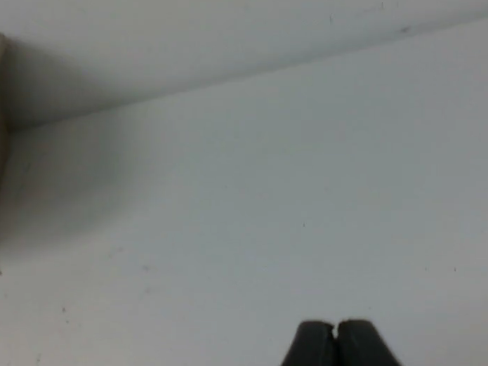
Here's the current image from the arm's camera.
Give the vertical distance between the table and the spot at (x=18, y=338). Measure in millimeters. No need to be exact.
0 mm.
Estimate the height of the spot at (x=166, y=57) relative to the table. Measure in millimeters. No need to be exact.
28 mm.
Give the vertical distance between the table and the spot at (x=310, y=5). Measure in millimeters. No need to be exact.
44 mm.
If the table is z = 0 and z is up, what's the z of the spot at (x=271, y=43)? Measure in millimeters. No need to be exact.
18 mm.
